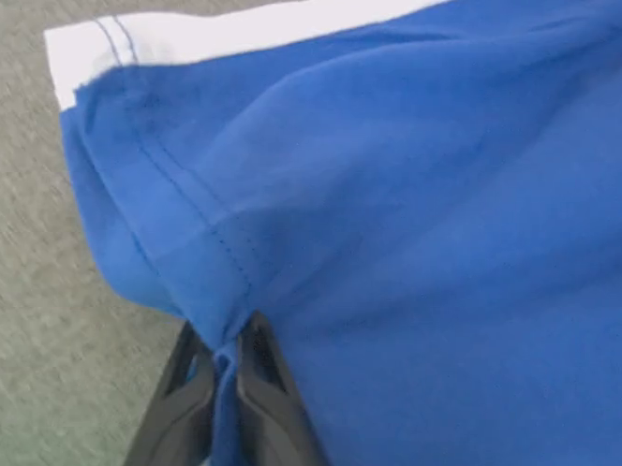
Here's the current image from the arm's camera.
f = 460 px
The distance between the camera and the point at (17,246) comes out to one hundred twenty millimetres.
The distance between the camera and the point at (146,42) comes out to one hundred thirty-three millimetres.
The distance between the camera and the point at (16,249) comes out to one hundred twenty millimetres.
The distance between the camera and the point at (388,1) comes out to one hundred sixty-two millimetres.
